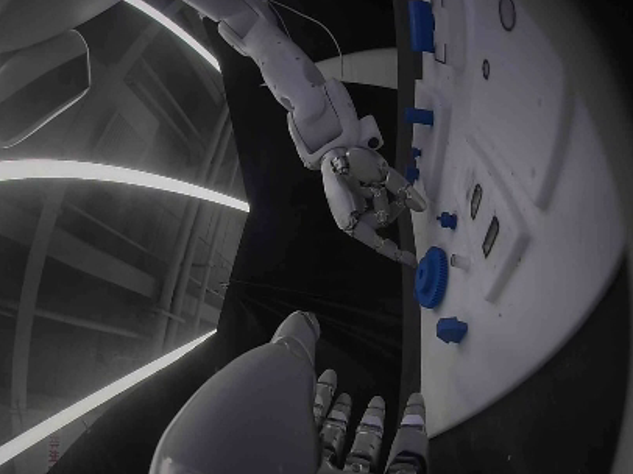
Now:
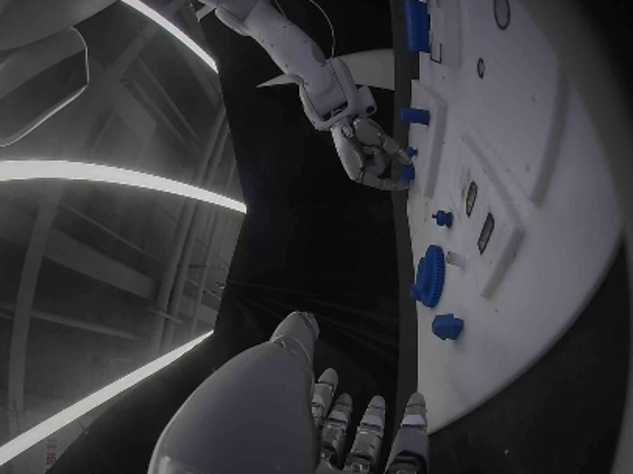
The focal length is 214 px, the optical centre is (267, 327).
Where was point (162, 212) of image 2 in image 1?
[165, 211]
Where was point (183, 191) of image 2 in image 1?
[186, 190]
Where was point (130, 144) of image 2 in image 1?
[133, 143]
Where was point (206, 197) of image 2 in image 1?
[209, 196]
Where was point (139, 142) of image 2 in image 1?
[142, 141]
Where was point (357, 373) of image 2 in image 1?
[360, 373]
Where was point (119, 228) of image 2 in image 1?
[122, 227]
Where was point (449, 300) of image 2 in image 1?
[453, 302]
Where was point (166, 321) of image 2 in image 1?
[168, 321]
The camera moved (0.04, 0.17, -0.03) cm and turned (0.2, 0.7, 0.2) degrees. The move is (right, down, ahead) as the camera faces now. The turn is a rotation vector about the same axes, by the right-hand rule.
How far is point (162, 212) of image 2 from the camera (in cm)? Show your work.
Same point in image 1: (165, 211)
Lens distortion: too large to triangulate
Estimated depth ≈ 205.3 cm
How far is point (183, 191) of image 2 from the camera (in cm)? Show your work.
Same point in image 1: (186, 190)
Lens distortion: too large to triangulate
Estimated depth ≈ 148.1 cm
